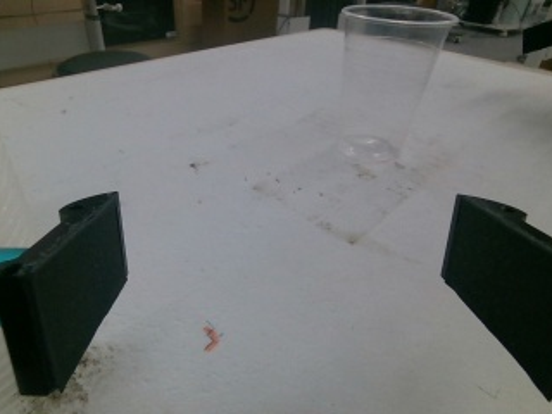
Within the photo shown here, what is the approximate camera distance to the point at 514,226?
81 mm

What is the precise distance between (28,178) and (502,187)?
1.025 ft

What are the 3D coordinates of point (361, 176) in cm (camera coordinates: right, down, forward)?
(5.7, -2.0, 25.9)

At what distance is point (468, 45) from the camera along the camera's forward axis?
364.7cm

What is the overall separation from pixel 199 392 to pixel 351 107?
20.7 centimetres

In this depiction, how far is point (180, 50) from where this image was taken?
8.838 feet

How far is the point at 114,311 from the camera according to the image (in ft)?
0.50

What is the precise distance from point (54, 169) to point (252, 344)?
0.18 metres

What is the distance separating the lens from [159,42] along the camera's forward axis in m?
2.59

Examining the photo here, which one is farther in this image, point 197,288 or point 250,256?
point 250,256

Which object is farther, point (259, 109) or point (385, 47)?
point (259, 109)

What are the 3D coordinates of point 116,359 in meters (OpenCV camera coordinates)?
(-0.060, 0.057, 0.135)

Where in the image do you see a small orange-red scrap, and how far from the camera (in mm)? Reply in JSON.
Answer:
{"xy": [213, 338], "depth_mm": 146}

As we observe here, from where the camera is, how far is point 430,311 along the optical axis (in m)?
0.17

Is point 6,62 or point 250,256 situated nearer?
point 250,256

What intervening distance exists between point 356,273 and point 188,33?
289.7 centimetres

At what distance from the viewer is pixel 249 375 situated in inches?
5.34

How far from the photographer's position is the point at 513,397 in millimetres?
139
